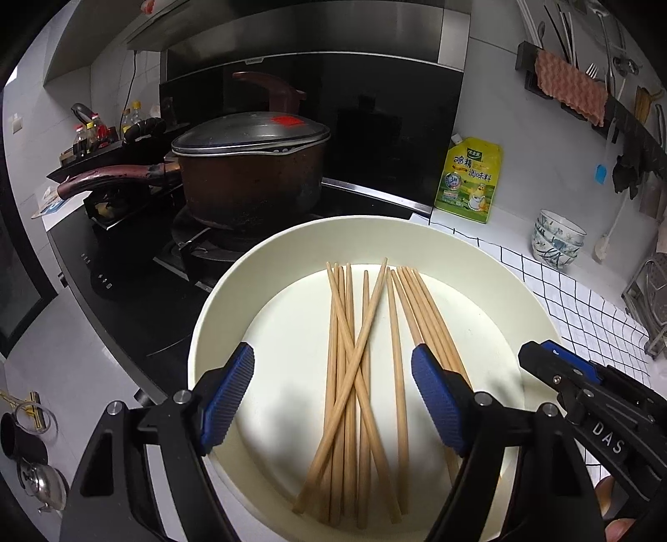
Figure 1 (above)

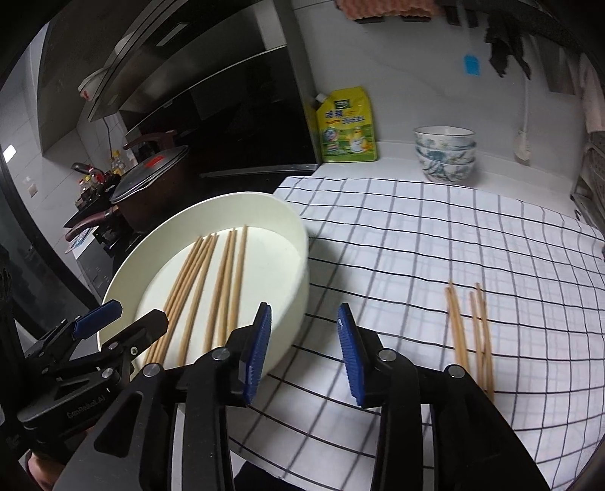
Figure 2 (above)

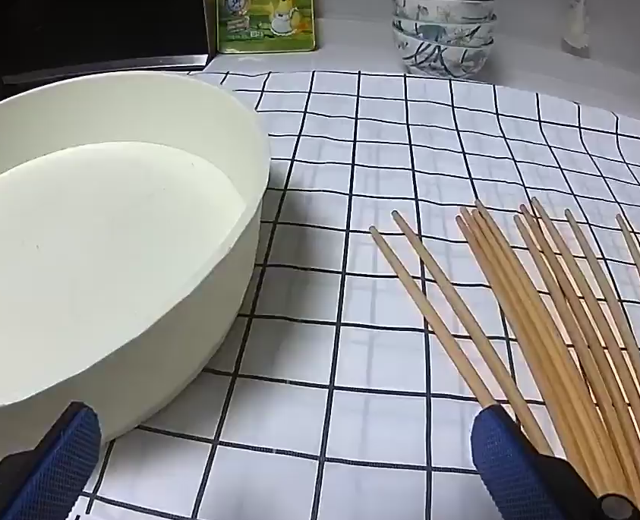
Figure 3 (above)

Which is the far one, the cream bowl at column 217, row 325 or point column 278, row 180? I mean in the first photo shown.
Point column 278, row 180
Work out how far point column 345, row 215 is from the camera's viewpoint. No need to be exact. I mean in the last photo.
About 31cm
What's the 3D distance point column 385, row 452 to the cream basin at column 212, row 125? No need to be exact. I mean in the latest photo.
About 22cm
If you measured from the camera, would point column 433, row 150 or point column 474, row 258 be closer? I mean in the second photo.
Point column 474, row 258
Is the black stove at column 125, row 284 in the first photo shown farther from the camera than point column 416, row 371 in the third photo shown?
Yes
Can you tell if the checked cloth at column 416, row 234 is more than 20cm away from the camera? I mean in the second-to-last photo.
Yes
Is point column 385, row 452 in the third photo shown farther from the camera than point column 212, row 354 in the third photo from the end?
Yes
